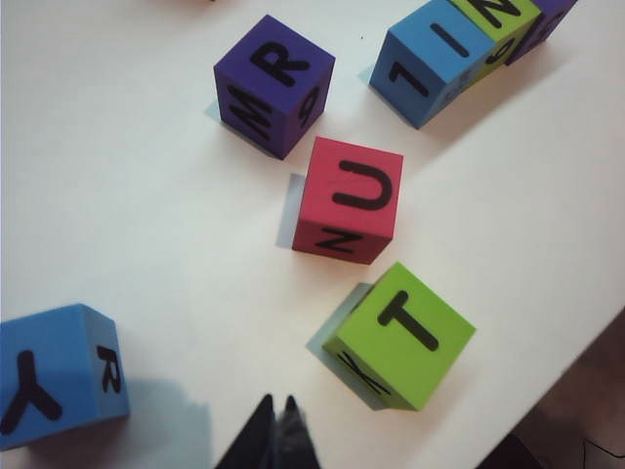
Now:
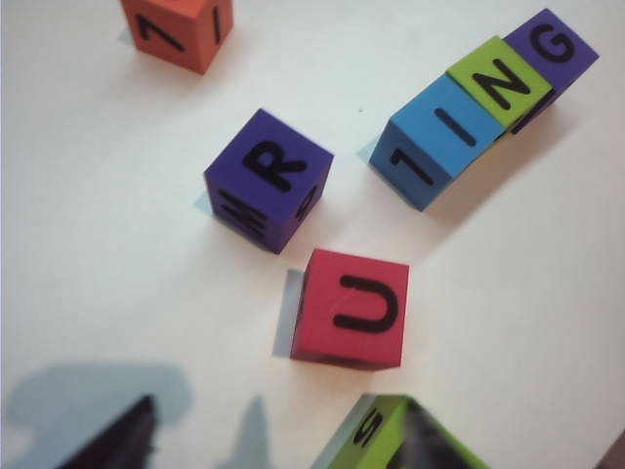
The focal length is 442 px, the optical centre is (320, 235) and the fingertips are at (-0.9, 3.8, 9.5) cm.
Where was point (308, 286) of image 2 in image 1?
[309, 172]
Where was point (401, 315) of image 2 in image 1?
[395, 197]
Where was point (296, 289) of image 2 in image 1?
[299, 189]
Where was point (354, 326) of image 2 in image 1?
[351, 204]
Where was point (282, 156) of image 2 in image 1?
[286, 56]
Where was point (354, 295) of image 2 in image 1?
[352, 178]
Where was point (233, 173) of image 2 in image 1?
[241, 67]
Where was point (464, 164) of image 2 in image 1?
[457, 73]
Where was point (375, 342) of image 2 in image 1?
[371, 217]
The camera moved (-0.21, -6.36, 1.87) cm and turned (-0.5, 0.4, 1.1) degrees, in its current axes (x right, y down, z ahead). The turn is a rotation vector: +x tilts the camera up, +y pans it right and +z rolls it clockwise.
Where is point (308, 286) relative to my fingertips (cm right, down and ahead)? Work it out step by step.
Match in image 1: (309, 172)
Lens distortion: small
Without the rotation = (309, 172) rotated by (0.5, -0.4, -1.1) degrees = (305, 168)
Shift in y = 168 - 286 = -118 px
Pixels from centre = 168 - 235 = -67 px
Depth = (focal length * move down - pixels from centre * move ahead) / shift = (442 * (-6.36) - (-67) * 1.87) / (-118) = (-2811.12 - (-125.29)) / (-118) = -2685.83 / (-118) = 22.8 cm
Right of the camera = (x - centre x) * depth / focal length = (308 - 320) * 22.8 / 442 = -0.6 cm
Down from the camera = (y - centre y) * depth / focal length = (286 - 235) * 22.8 / 442 = 2.6 cm
Offset = (right, down, depth) - fingertips = (-0.6, 2.6, 22.8) - (-0.9, 3.8, 9.5) = (0.3, -1.2, 13.3) cm
Between the fingers? no
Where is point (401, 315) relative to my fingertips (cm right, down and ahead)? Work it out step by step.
Match in image 1: (395, 197)
Lens distortion: small
Without the rotation = (395, 197) rotated by (0.5, -0.4, -1.1) degrees = (391, 192)
Shift in y = 192 - 315 = -123 px
Pixels from centre = 192 - 235 = -43 px
Depth = (focal length * move down - pixels from centre * move ahead) / shift = (442 * (-6.36) - (-43) * 1.87) / (-123) = (-2811.12 - (-80.41)) / (-123) = -2730.71 / (-123) = 22.2 cm
Right of the camera = (x - centre x) * depth / focal length = (401 - 320) * 22.2 / 442 = 4.1 cm
Down from the camera = (y - centre y) * depth / focal length = (315 - 235) * 22.2 / 442 = 4.0 cm
Offset = (right, down, depth) - fingertips = (4.1, 4.0, 22.2) - (-0.9, 3.8, 9.5) = (5.0, 0.2, 12.7) cm
Between the fingers? no
